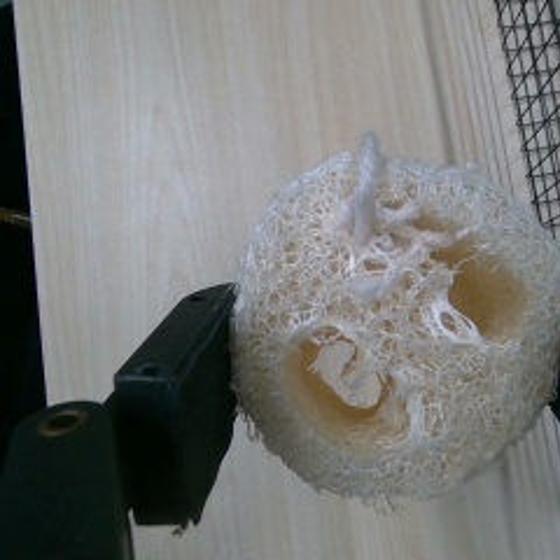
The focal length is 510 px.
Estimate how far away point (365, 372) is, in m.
0.082
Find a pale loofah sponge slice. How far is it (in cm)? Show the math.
Location: (402, 313)
Edges: (343, 493), (448, 169)
Size in the image = √((448 − 343)² + (493 − 169)²) = 341 px
Actual size ≈ 5.7 cm
Distance = focal length × actual size ÷ size in the image = 510 × 5.7 ÷ 341 = 8.5 cm
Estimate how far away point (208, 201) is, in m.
0.249
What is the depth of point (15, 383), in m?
0.333
